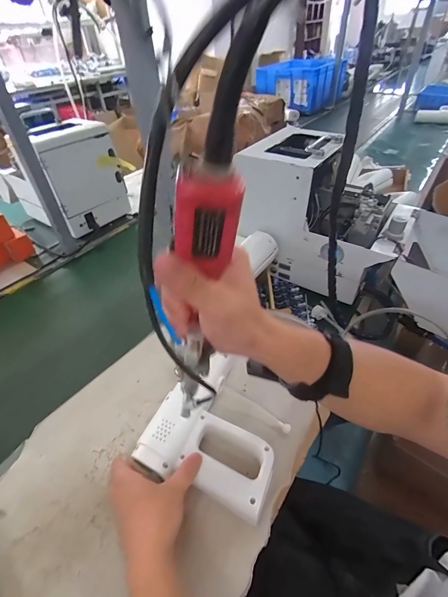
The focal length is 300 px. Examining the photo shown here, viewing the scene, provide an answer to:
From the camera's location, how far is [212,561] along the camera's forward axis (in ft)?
1.178

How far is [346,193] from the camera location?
59.4cm

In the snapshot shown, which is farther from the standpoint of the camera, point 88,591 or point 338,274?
point 338,274

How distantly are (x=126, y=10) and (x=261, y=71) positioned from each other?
6.049 ft

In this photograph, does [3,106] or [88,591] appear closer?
[88,591]

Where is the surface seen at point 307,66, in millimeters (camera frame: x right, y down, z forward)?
(543, -1521, 1969)

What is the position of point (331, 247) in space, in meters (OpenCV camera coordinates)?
(0.149, -0.071, 0.419)

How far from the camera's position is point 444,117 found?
1780 millimetres

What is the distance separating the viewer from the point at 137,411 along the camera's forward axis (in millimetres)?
490

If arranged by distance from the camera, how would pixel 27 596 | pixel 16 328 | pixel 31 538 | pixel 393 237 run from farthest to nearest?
pixel 16 328 → pixel 393 237 → pixel 31 538 → pixel 27 596

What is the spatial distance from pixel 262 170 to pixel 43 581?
0.678 metres

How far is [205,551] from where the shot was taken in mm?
367

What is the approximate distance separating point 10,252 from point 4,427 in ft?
1.489

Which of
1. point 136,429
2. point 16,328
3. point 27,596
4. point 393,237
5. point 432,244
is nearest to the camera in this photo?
point 27,596

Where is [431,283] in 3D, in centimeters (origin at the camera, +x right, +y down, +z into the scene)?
(35.9, -2.6, 51.9)

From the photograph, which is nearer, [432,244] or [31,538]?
[31,538]

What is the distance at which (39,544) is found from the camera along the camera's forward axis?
0.368 meters

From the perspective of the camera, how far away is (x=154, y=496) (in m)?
0.333

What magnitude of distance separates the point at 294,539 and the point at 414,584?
0.551 ft

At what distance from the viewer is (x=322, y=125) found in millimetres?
2112

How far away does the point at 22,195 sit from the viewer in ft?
3.246

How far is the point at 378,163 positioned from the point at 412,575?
1285 millimetres

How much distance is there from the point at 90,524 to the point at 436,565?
0.465m
